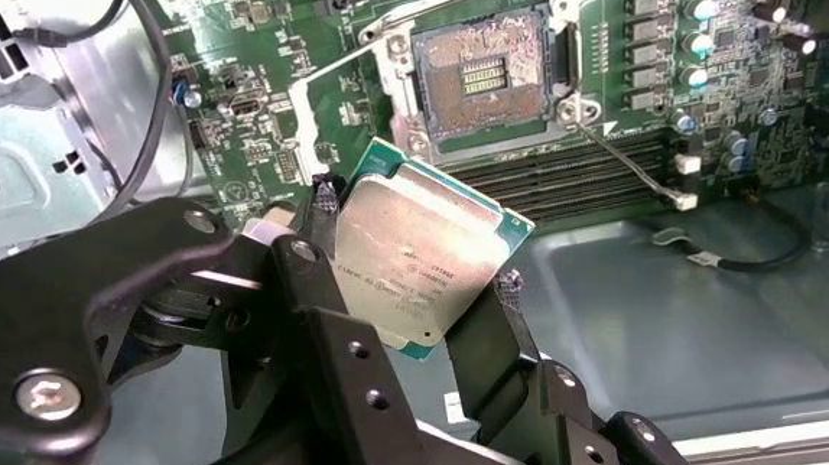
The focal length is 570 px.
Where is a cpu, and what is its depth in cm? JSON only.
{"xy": [432, 240], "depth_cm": 14.4}
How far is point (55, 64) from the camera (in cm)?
27.4
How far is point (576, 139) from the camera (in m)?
0.277
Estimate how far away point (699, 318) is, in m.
0.241
